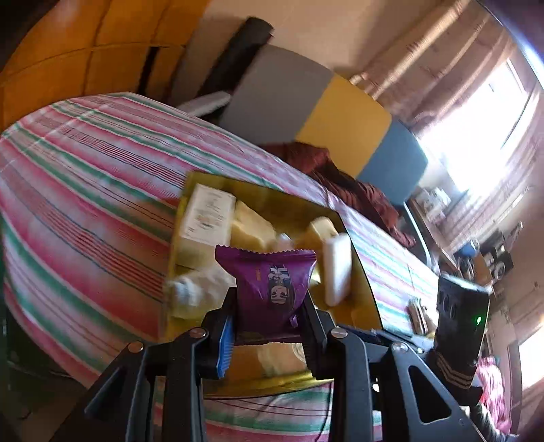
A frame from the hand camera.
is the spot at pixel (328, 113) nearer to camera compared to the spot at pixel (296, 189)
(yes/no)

no

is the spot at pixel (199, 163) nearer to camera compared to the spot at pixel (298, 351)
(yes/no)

no

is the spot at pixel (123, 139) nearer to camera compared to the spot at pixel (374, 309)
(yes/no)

no

